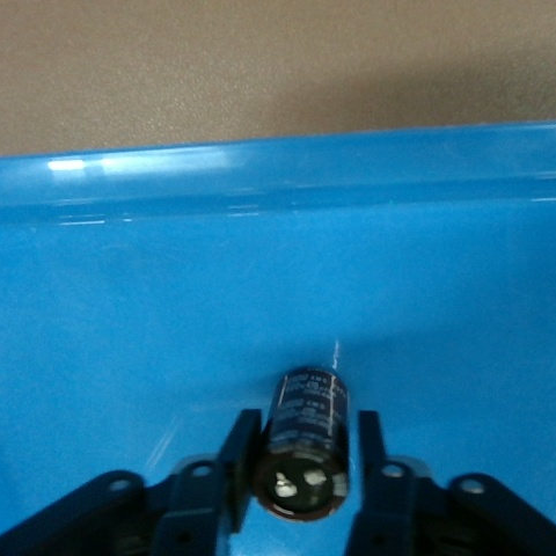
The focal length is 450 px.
Operator: Which is it in the photo: is the capacitor at (300, 477) up or down from the blue tray at (496, 283)?
Robot: down
Operator: The blue tray at (496, 283) is where the capacitor at (300, 477) has to end up. Which way does it move, left or right?
Robot: right
Operator: Looking at this image, is the capacitor at (300, 477) too wide for a gripper whose fingers open to 50mm? Reply YES or NO.
Robot: NO
